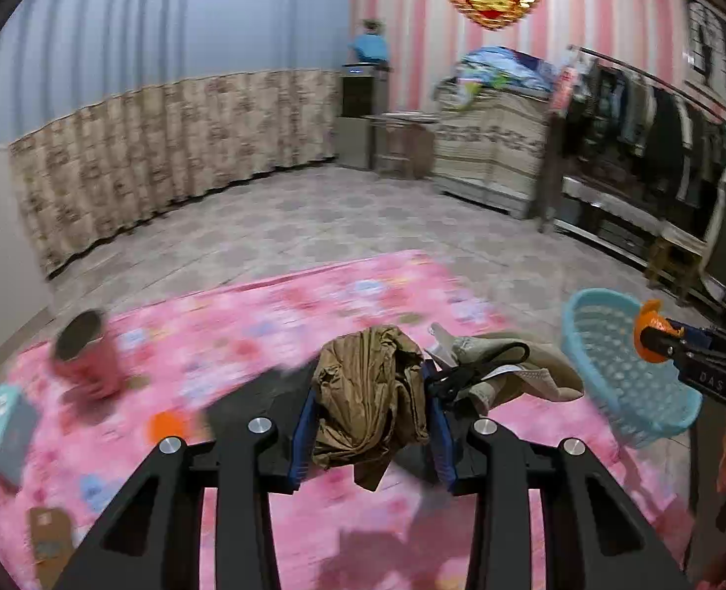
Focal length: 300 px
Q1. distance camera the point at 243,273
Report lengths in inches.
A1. Roughly 49.9 in.

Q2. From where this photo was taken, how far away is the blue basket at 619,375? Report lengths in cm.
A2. Roughly 37.1 cm.

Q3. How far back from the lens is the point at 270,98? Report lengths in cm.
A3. Roughly 208.9 cm.

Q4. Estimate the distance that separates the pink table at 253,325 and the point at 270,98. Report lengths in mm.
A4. Roughly 2522 mm.

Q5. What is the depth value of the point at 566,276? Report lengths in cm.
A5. Roughly 133.3 cm.

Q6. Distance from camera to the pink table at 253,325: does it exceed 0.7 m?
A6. No.

